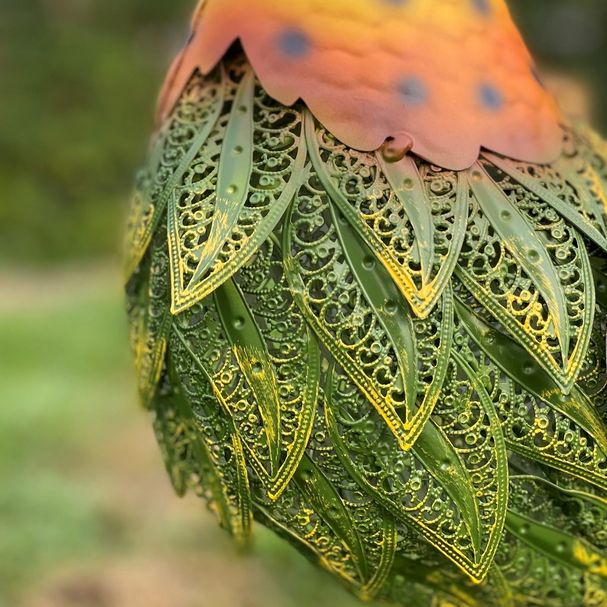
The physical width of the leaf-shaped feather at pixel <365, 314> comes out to 3.2 centimetres.
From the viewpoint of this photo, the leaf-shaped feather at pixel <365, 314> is 23.8 centimetres away.
